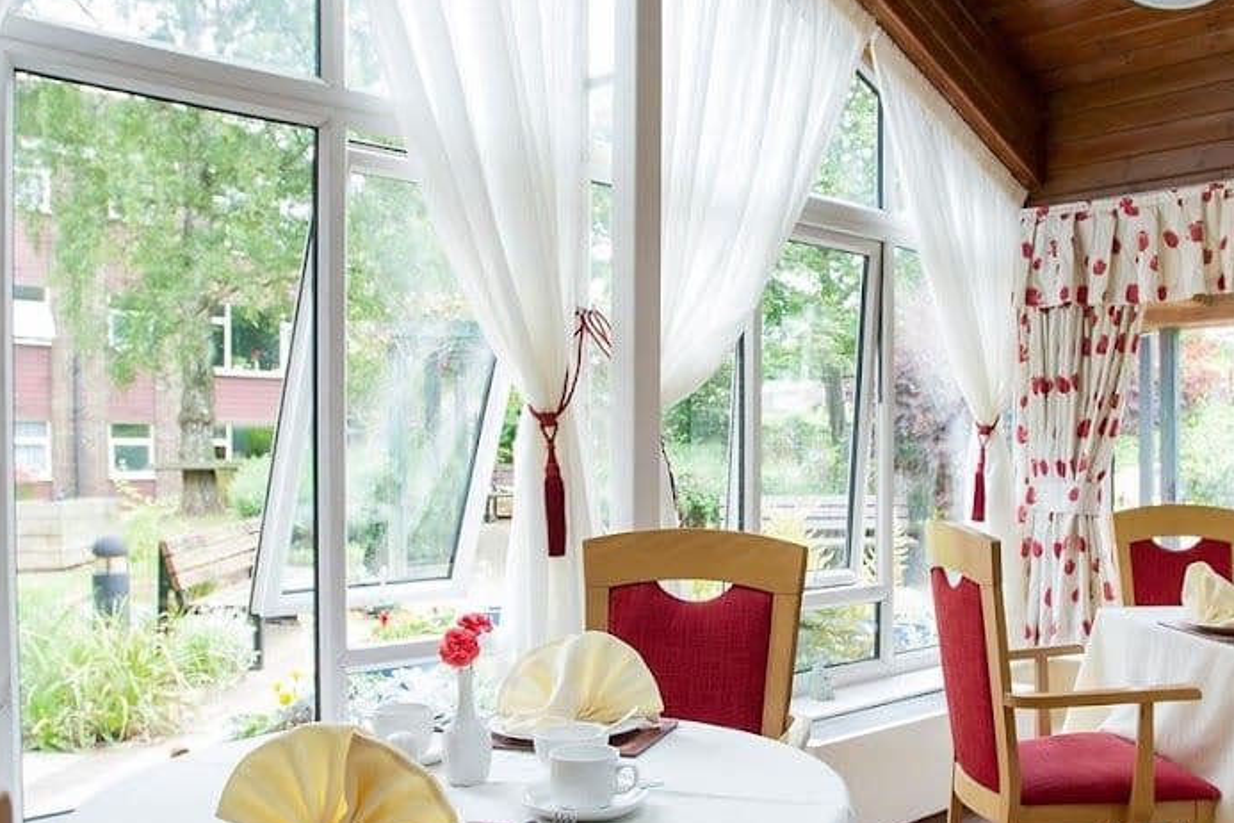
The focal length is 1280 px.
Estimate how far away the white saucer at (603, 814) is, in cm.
164.8
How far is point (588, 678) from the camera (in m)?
2.092
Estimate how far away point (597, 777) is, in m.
1.630
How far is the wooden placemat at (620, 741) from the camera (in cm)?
203.3
